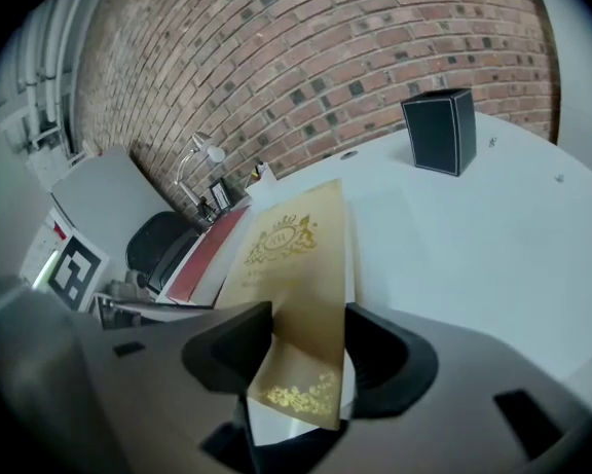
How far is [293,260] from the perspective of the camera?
0.123 metres

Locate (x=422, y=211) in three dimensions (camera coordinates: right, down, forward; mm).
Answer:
(163, -31, 162)

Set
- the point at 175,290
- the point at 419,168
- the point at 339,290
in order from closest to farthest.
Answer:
the point at 339,290, the point at 419,168, the point at 175,290

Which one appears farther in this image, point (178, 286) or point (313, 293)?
point (178, 286)

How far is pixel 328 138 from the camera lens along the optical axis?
462 millimetres

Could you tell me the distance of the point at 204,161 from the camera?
2.062ft

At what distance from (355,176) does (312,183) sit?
0.407ft

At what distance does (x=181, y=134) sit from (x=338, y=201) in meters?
0.816

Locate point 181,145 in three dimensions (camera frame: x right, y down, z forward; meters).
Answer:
(-0.551, -0.421, 0.578)

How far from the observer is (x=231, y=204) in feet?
2.347

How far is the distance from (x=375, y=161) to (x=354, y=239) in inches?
9.03

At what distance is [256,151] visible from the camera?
21.70 inches

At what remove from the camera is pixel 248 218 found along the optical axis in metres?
0.378

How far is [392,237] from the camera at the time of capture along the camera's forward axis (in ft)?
0.551

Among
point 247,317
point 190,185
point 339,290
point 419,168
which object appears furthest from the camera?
point 190,185

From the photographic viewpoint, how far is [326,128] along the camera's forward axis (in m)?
0.438

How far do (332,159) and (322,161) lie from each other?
0.048 meters

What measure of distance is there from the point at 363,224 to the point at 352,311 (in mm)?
156

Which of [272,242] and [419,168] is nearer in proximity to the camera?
[272,242]

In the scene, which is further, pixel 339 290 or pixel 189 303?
pixel 189 303

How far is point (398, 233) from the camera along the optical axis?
0.542 feet

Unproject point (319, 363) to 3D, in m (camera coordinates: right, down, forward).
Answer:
(0.012, 0.073, 0.076)

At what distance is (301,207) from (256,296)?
8.9 cm
